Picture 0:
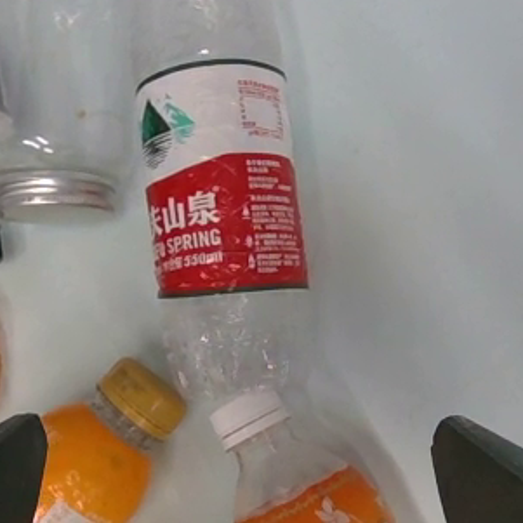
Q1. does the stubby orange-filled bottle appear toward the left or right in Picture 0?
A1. left

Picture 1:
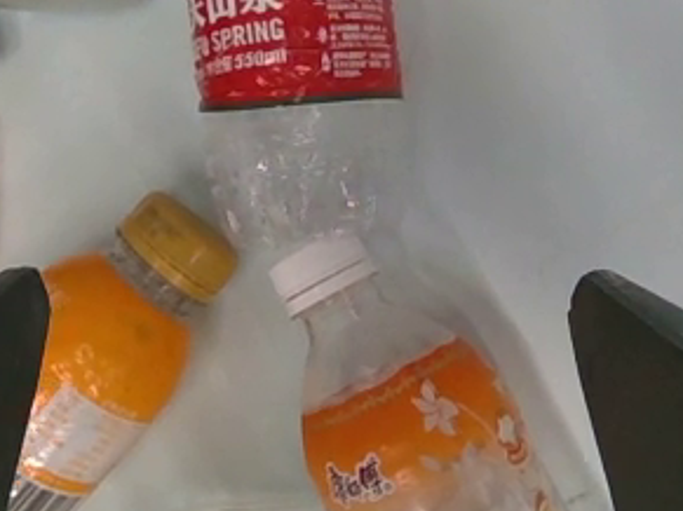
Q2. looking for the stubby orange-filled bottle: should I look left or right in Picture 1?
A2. left

